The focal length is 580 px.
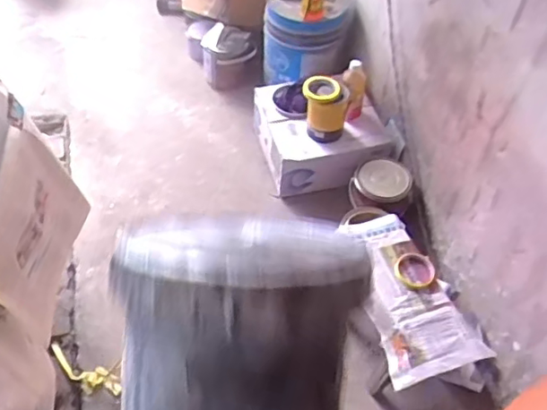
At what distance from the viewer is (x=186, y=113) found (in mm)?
2021

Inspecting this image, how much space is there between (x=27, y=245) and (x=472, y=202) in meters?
0.977

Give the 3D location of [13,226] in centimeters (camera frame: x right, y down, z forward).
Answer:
(-41.2, 3.3, 91.3)

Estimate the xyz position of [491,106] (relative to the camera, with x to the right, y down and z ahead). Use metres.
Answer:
(0.472, -0.214, 1.244)

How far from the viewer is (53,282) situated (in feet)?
3.429

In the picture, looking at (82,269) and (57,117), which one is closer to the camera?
(82,269)

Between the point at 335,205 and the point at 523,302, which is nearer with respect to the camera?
the point at 523,302

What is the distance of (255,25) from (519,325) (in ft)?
4.526

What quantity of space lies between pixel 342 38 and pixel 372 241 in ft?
2.432

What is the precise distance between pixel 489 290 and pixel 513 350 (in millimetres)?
143

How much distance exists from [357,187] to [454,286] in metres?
0.363

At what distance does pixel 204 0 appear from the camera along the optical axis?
2.104m

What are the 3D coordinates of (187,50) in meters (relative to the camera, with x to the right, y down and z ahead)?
(-0.322, -0.582, 2.164)

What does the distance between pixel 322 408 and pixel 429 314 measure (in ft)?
3.533

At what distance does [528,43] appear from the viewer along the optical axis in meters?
1.079

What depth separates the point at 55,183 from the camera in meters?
1.084

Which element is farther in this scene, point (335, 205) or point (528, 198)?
point (335, 205)

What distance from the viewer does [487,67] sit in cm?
124.1

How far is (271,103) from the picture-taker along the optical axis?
5.819 feet

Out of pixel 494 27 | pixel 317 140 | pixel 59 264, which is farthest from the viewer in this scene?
pixel 317 140

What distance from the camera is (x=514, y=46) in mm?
1099

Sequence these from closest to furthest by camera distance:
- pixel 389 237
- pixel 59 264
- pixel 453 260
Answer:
1. pixel 59 264
2. pixel 389 237
3. pixel 453 260

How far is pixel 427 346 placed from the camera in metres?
1.184
